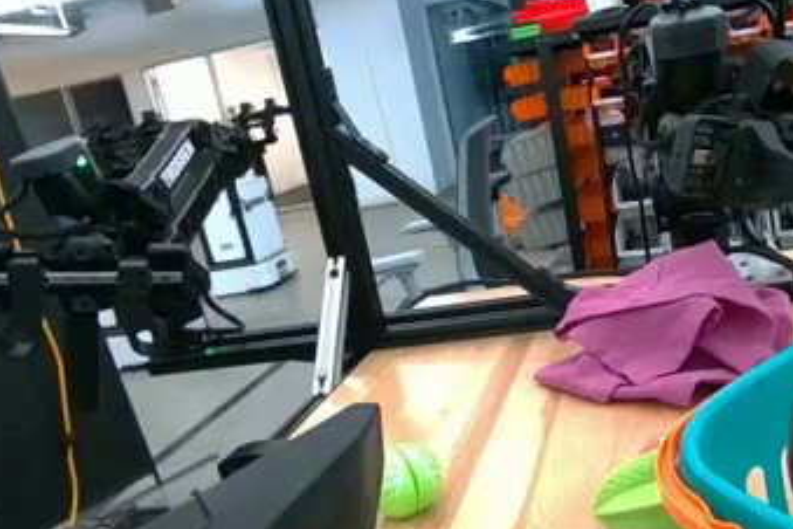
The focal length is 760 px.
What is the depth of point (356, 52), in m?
4.84
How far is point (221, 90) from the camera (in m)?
4.68
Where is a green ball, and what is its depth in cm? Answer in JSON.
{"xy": [410, 464], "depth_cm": 47.0}
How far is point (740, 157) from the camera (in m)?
0.53
